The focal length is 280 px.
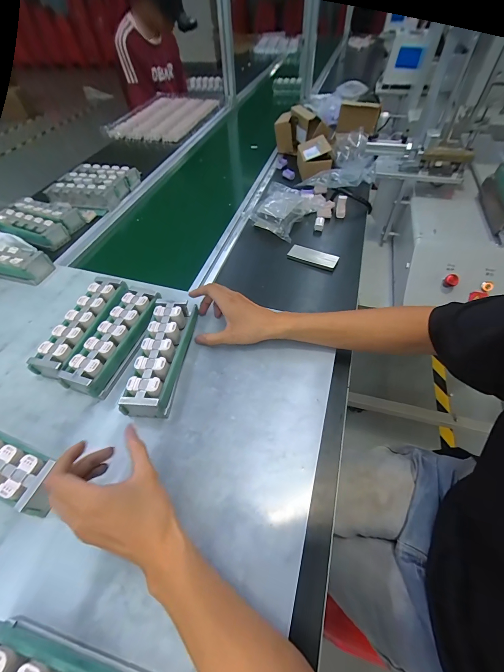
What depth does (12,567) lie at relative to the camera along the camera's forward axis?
306mm

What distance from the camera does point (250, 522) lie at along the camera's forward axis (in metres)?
0.323

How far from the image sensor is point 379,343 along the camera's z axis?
41.5cm

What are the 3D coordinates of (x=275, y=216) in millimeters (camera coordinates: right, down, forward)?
(56, -287, 677)

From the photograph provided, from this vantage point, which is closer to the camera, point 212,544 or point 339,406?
point 212,544

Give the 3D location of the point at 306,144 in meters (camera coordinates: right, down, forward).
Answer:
(0.177, -0.625, 0.920)

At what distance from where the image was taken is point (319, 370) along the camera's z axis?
0.447m

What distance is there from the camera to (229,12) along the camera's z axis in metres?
1.085

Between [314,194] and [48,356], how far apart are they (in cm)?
74.0

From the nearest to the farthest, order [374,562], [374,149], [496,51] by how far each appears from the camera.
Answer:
[374,562] < [496,51] < [374,149]

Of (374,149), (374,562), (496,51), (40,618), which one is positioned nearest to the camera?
(40,618)

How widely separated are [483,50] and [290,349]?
2.483ft

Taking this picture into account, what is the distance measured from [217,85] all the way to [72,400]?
1.899 m

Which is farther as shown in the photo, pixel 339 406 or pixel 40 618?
pixel 339 406

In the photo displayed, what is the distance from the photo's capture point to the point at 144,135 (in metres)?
1.116

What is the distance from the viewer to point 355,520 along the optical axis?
1.440 ft

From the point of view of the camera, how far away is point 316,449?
1.201 ft

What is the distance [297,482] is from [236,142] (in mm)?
1637

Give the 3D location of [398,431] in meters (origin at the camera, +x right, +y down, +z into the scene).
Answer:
(0.607, 0.397, 1.166)

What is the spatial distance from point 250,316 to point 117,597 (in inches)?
14.03

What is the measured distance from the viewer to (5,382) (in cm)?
45.1

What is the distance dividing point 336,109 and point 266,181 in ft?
1.894

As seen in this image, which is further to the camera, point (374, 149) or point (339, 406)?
point (374, 149)
